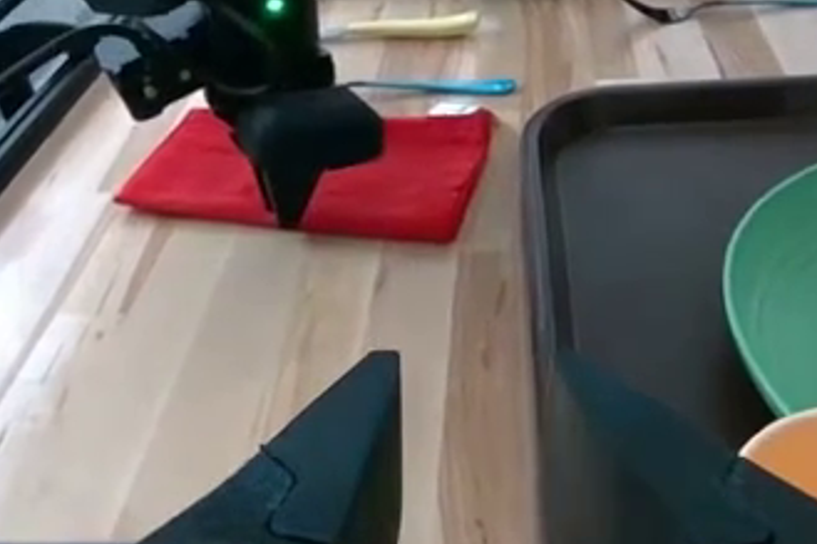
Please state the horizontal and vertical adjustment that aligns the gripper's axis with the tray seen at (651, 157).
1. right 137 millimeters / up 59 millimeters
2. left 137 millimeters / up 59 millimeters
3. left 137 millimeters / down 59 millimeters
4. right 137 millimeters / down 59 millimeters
4
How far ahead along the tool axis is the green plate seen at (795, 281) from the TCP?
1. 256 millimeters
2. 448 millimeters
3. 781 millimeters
1
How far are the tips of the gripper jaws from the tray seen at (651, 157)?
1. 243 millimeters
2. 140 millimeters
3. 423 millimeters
3
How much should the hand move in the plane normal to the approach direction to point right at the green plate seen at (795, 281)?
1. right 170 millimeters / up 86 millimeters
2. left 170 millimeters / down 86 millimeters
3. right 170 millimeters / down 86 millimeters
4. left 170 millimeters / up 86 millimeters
3
